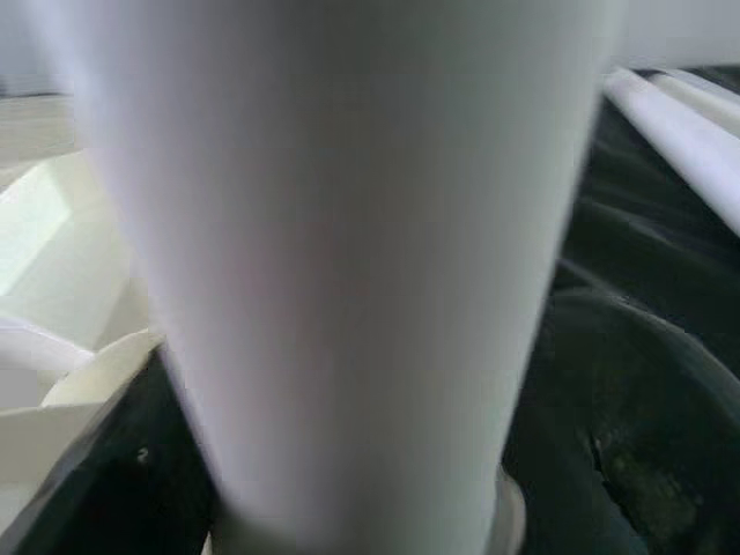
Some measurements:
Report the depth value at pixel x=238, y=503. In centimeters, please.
Approx. 6.2cm.

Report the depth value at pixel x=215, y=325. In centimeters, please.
Approx. 6.1cm.

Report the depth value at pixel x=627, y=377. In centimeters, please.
Approx. 6.7cm.

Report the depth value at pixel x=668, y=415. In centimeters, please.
Approx. 6.3cm.

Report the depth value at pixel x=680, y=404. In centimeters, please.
Approx. 6.2cm.

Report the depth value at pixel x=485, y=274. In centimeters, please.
Approx. 6.2cm.

